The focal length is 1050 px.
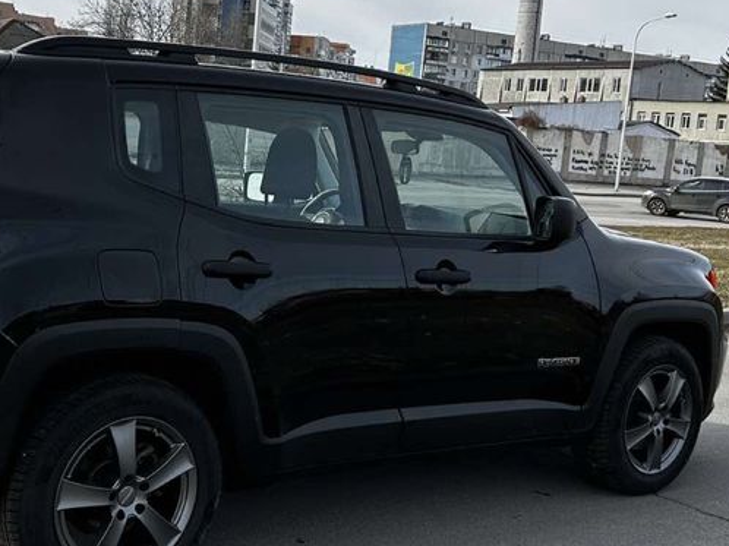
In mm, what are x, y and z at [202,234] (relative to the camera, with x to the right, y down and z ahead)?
(-554, -130, 3541)

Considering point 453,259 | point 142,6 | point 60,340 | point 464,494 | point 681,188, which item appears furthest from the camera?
point 142,6

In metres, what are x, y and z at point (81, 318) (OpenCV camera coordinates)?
(-0.89, 0.14, 3.23)

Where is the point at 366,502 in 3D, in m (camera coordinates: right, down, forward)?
(0.00, 1.06, 4.87)

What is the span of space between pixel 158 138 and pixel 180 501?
1.26 metres

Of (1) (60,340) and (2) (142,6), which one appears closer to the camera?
(1) (60,340)

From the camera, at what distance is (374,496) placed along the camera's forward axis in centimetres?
495

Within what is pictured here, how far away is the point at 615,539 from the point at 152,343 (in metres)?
2.43

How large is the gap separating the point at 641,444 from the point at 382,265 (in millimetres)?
1986

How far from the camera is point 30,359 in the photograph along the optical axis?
3125 mm

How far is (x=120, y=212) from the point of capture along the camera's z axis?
132 inches

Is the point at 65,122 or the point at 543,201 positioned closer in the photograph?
the point at 65,122

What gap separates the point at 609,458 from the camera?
513 centimetres

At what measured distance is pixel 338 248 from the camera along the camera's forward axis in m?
3.92

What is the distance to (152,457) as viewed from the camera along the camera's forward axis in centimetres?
352

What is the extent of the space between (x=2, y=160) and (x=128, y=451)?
1.03m

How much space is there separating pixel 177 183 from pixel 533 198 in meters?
1.87

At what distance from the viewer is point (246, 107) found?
12.7ft

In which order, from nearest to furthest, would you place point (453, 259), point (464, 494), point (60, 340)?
1. point (60, 340)
2. point (453, 259)
3. point (464, 494)

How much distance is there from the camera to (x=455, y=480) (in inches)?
209

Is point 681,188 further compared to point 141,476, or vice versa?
point 681,188

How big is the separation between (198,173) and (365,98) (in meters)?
0.93

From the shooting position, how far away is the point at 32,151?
10.7 feet
